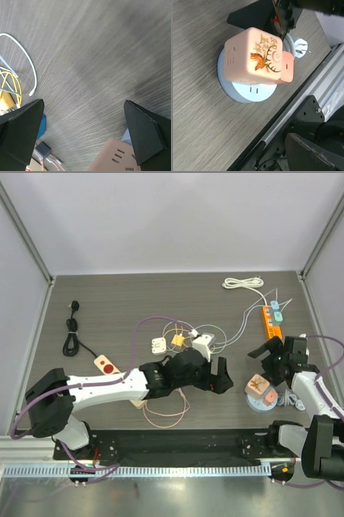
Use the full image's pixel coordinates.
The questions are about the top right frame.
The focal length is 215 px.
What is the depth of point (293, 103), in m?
0.414
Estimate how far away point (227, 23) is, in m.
0.334
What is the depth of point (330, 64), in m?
0.498
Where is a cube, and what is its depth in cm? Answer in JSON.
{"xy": [254, 56], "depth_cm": 24.6}
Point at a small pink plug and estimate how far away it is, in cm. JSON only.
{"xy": [287, 68], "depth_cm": 30.2}
